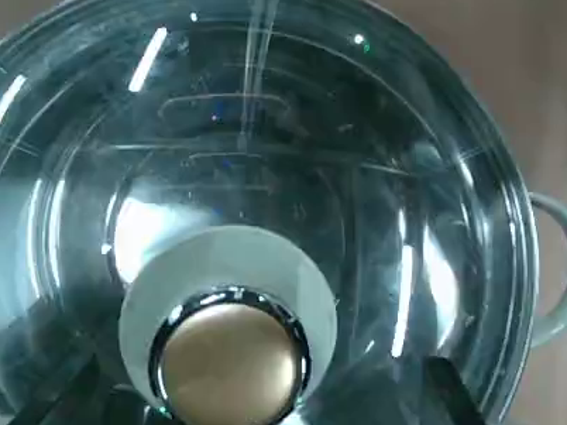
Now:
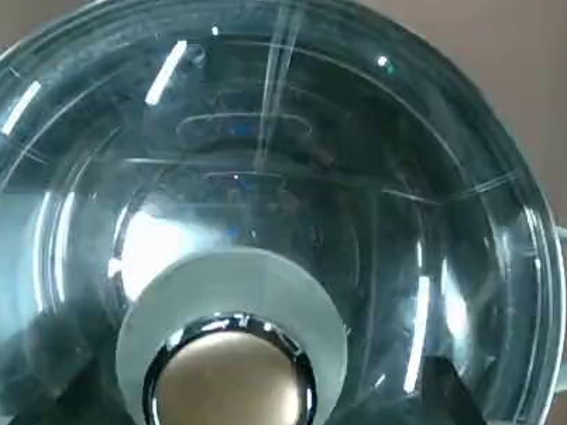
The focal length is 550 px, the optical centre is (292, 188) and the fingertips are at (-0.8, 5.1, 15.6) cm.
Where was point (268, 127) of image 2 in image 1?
[250, 108]
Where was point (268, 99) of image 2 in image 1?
[249, 81]
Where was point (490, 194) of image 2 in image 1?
[465, 164]
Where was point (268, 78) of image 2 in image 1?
[248, 61]
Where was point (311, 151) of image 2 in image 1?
[292, 129]
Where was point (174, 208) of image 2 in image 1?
[162, 191]
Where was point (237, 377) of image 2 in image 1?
[236, 345]
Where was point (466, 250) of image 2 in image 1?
[445, 219]
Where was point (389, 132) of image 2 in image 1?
[368, 108]
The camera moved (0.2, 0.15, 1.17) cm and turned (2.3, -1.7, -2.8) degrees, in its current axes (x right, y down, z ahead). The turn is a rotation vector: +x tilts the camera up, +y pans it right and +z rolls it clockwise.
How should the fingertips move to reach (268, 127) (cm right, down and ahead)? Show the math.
In image 1: (250, 108)
Lens distortion: small
Without the rotation = (250, 108) rotated by (-2.3, 1.7, 2.8) degrees = (270, 129)
Disparity in x = 270 - 268 = 2 px, too small to triangulate
Depth by eye ~ 21.0 cm
Right of the camera = (x - centre x) * depth / focal length = (268 - 292) * 21.0 / 550 = -0.9 cm
Down from the camera = (y - centre y) * depth / focal length = (127 - 188) * 21.0 / 550 = -2.3 cm
Offset = (right, down, depth) - fingertips = (-0.9, -2.3, 21.0) - (-0.8, 5.1, 15.6) = (-0.1, -7.4, 5.4) cm
Would closing now pinch that exact spot? no
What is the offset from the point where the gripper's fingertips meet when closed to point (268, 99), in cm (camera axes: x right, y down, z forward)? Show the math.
In image 1: (249, 81)
Lens distortion: small
Without the rotation = (249, 81) rotated by (-2.3, 1.7, 2.8) degrees = (270, 102)
Disparity in y = 102 - 99 = 3 px, too small to triangulate
Depth by eye ~ 20.7 cm
Right of the camera = (x - centre x) * depth / focal length = (268 - 292) * 20.7 / 550 = -0.9 cm
Down from the camera = (y - centre y) * depth / focal length = (99 - 188) * 20.7 / 550 = -3.3 cm
Offset = (right, down, depth) - fingertips = (-0.9, -3.3, 20.7) - (-0.8, 5.1, 15.6) = (-0.1, -8.4, 5.1) cm
Would closing now pinch that exact spot? no
